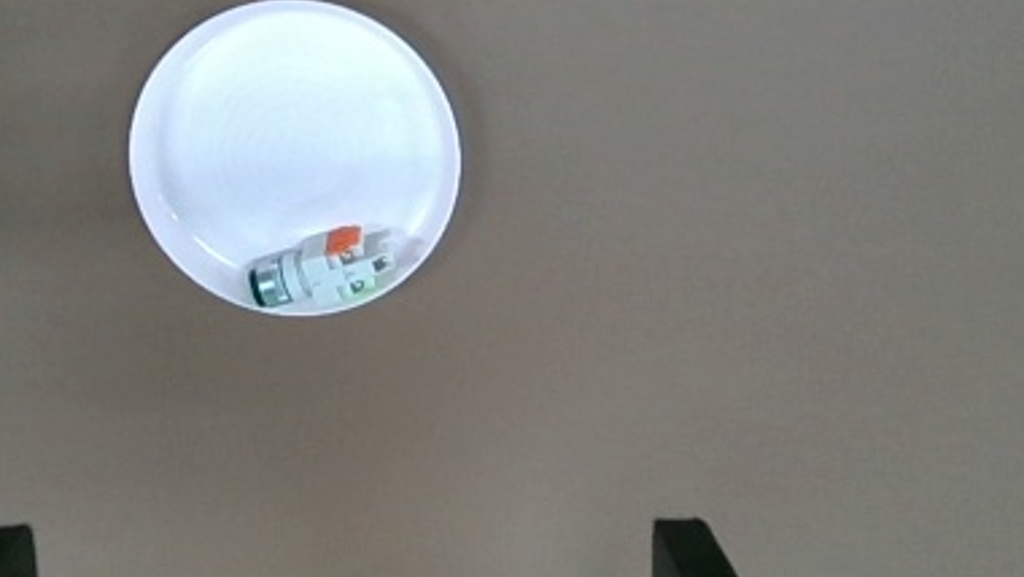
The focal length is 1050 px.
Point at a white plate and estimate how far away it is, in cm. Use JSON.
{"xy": [292, 122], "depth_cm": 58.8}
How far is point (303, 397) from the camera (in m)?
0.64
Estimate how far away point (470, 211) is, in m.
0.61
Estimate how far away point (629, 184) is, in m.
0.60
